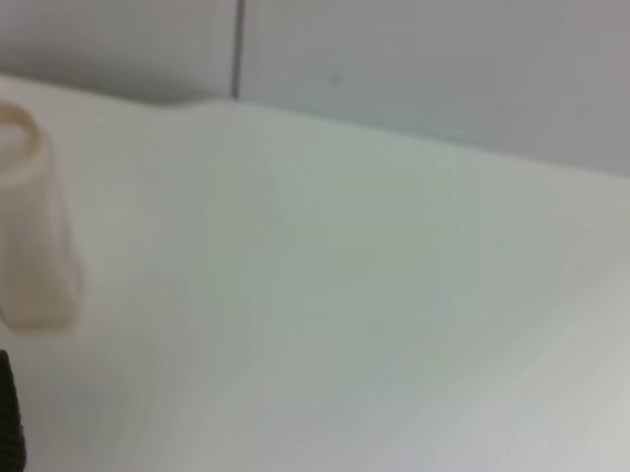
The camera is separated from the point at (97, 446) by 0.429m.
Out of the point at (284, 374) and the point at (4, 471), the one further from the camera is the point at (284, 374).
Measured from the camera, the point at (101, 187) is 0.534m away.
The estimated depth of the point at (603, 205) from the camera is 0.586m.
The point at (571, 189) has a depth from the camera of 0.592m.
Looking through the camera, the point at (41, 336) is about 0.463m away.
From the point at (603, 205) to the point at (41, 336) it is 0.406m.
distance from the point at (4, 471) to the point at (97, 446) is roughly 0.334m
